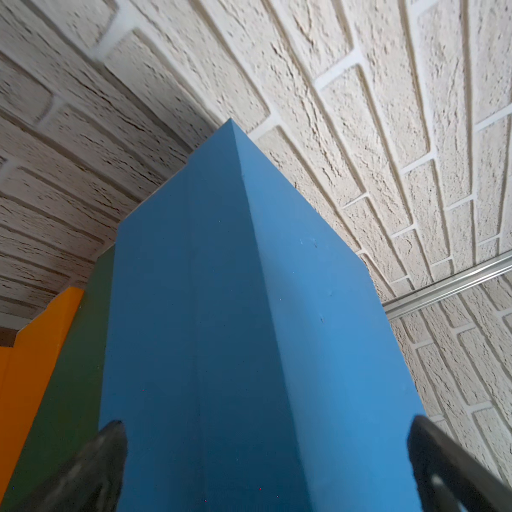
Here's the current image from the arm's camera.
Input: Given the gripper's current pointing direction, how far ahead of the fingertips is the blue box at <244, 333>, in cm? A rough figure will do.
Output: Ignoring sideways offset, the blue box at <244, 333> is ahead of the fingertips along the gripper's pointing direction by 3 cm.
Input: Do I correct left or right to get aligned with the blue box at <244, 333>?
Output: With respect to the fingers, the blue box at <244, 333> is located on the left.
